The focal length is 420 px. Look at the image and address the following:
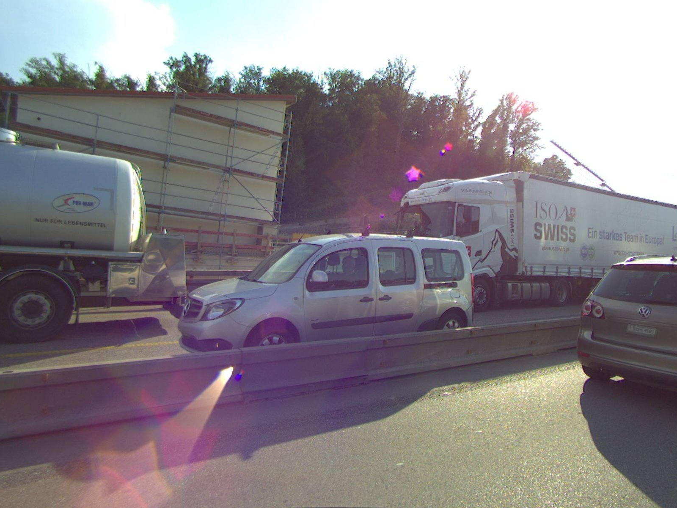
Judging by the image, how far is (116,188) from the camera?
7.27 metres

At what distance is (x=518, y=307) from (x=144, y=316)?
32.3 ft

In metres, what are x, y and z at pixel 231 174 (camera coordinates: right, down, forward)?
(-4.94, -3.50, 19.23)

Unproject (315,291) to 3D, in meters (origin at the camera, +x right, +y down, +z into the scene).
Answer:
(-0.30, 0.46, 5.35)

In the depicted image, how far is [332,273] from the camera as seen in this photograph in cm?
543

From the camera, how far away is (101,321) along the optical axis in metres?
8.18

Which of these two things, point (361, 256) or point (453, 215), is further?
point (453, 215)

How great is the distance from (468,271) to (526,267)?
22.1ft

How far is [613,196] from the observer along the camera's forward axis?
51.5ft

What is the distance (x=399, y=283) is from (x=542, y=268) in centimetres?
906

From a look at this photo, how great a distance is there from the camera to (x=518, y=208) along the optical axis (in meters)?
12.6

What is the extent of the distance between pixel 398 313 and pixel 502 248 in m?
7.30

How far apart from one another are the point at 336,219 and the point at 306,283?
66.5 m

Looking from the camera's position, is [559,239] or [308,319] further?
[559,239]

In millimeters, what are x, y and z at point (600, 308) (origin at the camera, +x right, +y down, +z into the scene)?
(2880, 579, 4577)

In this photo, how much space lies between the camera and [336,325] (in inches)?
217

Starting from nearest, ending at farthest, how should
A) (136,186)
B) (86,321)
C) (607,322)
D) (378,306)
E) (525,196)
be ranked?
(607,322)
(378,306)
(86,321)
(136,186)
(525,196)

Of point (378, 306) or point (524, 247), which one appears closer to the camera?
point (378, 306)

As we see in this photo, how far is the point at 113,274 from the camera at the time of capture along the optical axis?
7.12 meters

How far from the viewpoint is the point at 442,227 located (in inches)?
440

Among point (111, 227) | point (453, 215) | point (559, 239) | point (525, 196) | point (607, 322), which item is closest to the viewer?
point (607, 322)

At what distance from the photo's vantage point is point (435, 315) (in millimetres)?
6506

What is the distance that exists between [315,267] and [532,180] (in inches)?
394
